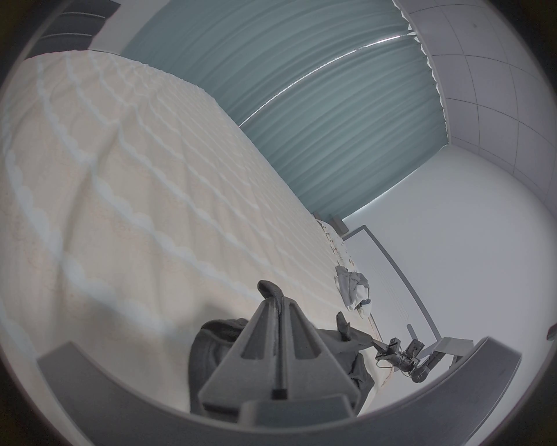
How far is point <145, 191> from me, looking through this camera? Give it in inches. 5.4 inches, roughly.
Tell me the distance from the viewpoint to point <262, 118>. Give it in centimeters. It's about 119.6 centimeters away.
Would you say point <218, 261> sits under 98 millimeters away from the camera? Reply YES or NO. NO
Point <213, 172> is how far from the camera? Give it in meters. Somewhere near 0.302 meters.
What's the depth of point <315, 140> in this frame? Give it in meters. It's 1.368 meters away.
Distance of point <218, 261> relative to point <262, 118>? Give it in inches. I get 56.1 inches.
